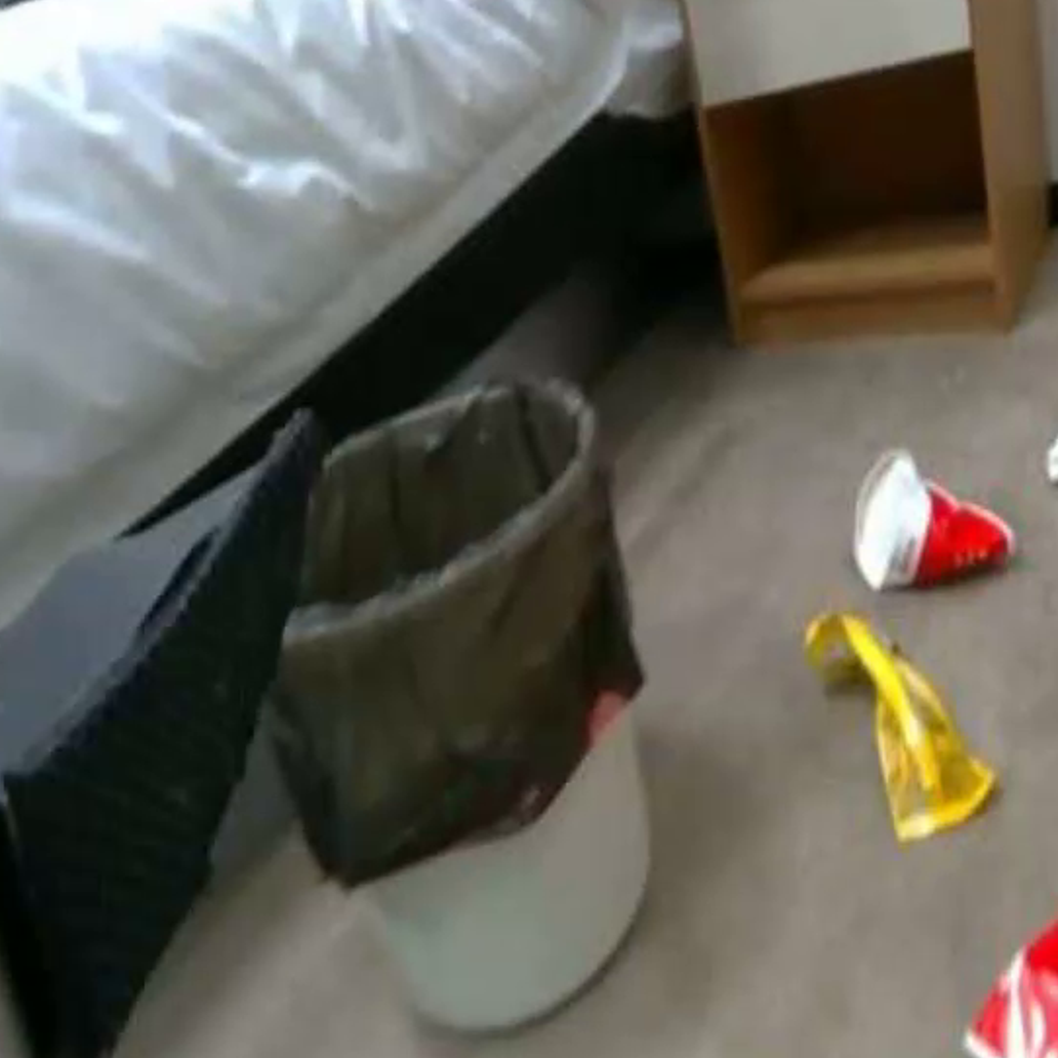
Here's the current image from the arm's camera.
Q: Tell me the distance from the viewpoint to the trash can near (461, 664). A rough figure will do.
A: about 52 cm
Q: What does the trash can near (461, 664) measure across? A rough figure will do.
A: about 22 cm
